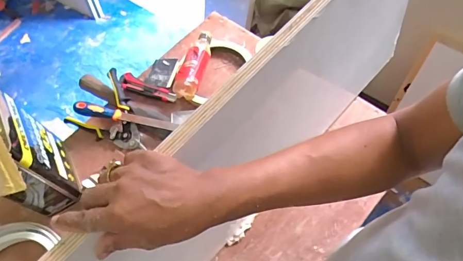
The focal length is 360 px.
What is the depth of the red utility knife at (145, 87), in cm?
87.2
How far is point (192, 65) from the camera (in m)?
0.84
